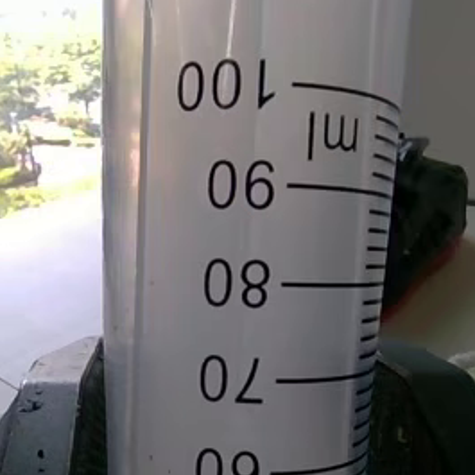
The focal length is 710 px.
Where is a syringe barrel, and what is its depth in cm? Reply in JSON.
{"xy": [237, 352], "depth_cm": 7.1}
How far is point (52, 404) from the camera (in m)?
0.078
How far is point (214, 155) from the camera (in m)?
0.069
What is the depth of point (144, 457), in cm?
7.7
